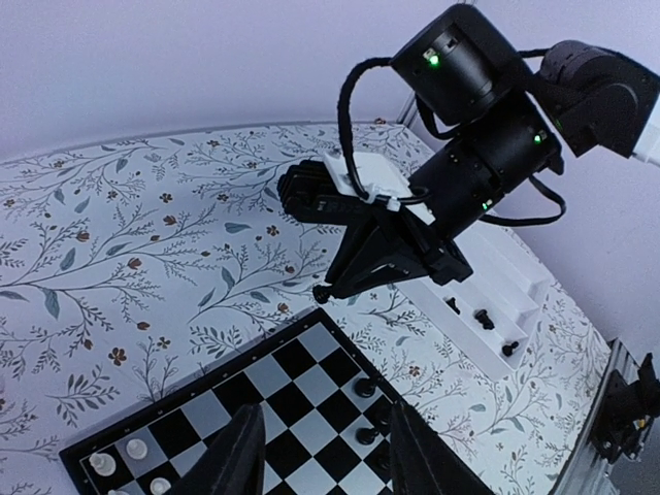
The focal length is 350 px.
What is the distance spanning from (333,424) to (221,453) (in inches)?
9.49

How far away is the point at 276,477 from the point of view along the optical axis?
0.231 metres

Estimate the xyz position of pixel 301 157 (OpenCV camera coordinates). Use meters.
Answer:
(-0.042, -0.140, 0.566)

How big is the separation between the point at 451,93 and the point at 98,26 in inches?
17.06

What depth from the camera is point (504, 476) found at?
297 millimetres

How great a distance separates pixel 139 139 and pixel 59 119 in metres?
0.131

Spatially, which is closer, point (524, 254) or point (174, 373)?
point (174, 373)

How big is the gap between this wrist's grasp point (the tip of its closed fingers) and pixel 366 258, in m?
0.165

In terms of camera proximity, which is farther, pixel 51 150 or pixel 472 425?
pixel 51 150

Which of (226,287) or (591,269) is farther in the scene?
(591,269)

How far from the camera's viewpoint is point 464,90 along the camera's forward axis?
187mm

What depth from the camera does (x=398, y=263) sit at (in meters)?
0.251

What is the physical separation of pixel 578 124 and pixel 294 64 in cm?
51.3

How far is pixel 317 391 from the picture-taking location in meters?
0.295

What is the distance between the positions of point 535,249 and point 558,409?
0.396m

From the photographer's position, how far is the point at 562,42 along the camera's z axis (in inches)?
7.50

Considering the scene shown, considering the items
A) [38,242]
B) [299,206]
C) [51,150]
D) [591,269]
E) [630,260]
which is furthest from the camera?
[591,269]

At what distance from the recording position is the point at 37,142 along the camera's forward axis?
1.234 feet

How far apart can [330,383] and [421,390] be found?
0.367 feet

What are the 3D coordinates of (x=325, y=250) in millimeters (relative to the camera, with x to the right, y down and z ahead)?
(-2, 10, 440)

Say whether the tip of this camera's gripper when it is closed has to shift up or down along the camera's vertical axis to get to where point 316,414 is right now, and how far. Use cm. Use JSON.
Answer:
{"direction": "down", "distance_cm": 9.6}

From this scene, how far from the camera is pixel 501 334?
1.433 ft

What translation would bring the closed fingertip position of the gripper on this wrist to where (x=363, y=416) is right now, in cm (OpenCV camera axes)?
(3.3, 10.5, 19.8)

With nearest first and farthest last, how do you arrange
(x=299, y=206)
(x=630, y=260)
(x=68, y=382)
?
1. (x=299, y=206)
2. (x=68, y=382)
3. (x=630, y=260)

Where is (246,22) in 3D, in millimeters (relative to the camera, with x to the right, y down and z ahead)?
(-121, -333, 452)

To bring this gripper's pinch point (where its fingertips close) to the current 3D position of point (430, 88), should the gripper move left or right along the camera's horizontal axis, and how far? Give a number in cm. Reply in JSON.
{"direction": "right", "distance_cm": 6.3}

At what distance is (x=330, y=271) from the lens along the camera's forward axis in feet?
0.933
